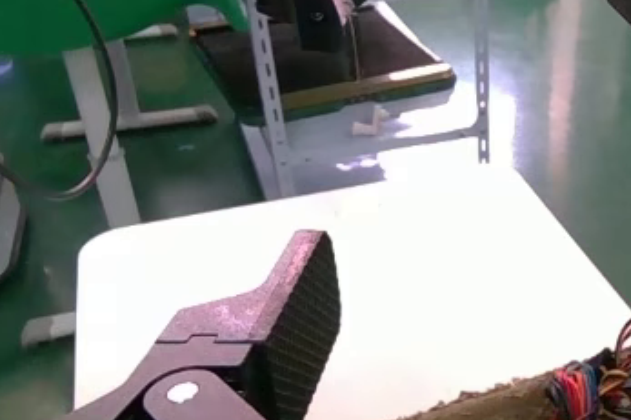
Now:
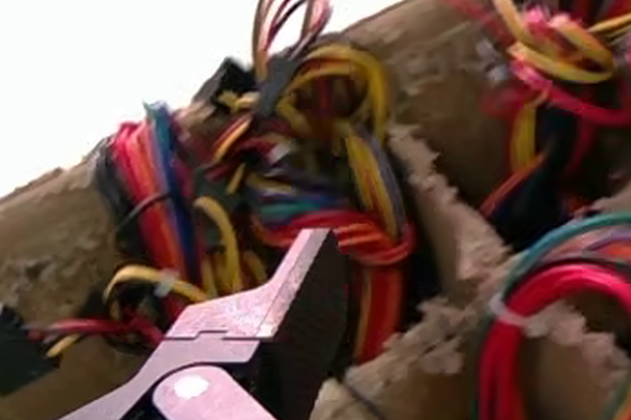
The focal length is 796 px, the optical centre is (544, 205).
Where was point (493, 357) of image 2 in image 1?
out of view
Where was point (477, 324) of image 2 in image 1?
out of view
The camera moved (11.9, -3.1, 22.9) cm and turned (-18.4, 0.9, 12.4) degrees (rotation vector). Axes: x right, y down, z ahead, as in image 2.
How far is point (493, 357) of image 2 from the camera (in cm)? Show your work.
Same point in image 1: out of view, so can't triangulate
Estimated depth ≈ 20.3 cm
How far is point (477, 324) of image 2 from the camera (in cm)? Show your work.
Same point in image 1: out of view, so can't triangulate
Estimated depth ≈ 21.2 cm
